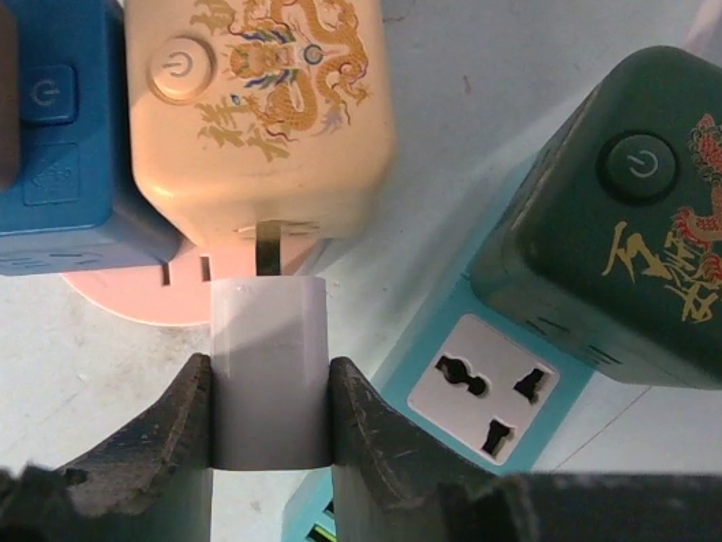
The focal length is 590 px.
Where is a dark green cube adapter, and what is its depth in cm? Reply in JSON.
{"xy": [663, 258], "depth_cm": 11.3}
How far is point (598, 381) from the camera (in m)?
0.20
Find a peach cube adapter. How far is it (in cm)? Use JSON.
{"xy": [257, 52], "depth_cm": 12.3}
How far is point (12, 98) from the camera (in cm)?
12.1
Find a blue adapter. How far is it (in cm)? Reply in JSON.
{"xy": [73, 220], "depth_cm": 12.3}
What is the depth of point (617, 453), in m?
0.20
